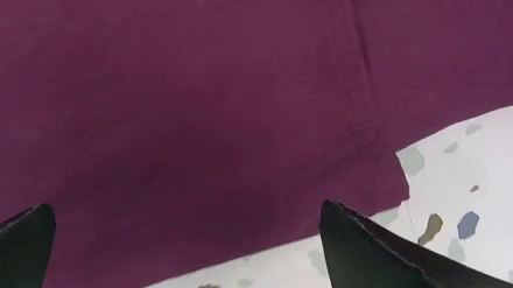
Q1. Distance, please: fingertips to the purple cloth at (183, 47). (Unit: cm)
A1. 7.7 centimetres

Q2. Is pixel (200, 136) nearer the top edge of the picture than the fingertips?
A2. yes

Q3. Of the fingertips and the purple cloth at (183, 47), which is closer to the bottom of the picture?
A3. the fingertips

